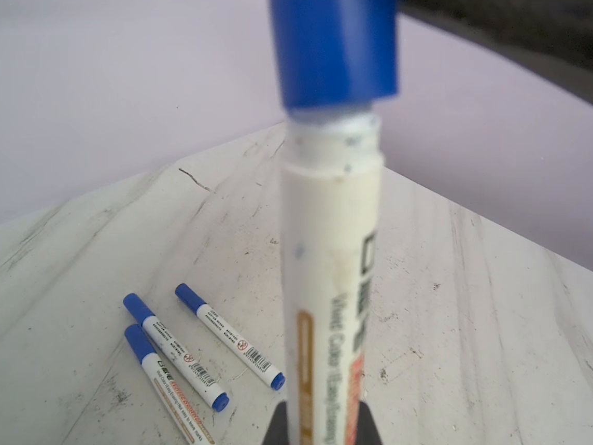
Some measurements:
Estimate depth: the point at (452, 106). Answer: 21.8 inches
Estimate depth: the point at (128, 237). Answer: 16.3 inches
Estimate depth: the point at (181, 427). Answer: 10.3 inches
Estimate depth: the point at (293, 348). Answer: 2.3 inches
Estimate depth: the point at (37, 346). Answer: 12.2 inches
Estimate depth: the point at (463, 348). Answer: 13.5 inches
